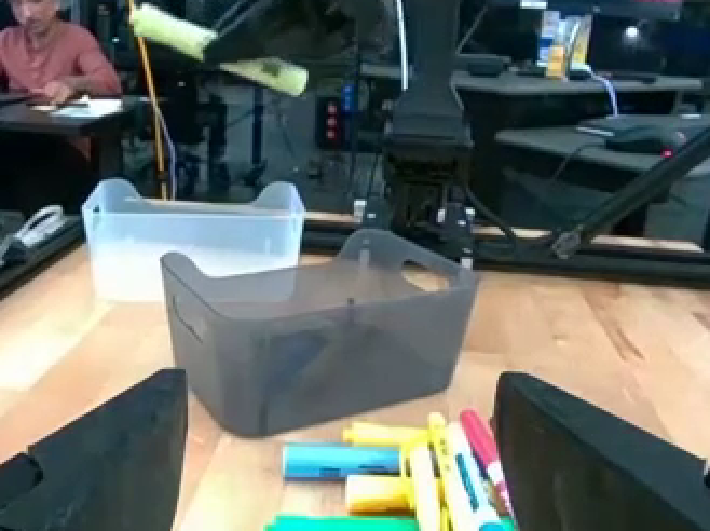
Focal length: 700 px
camera-to-blue marker at pixel column 311, row 463 distance (centimetres): 38.8
camera-to-grey bin at pixel column 311, row 344 distance (centimetres): 41.6
the blue marker at pixel column 311, row 463 vertical alignment error from the tool axis, hand camera (centimetres; count down as positive): +17.3
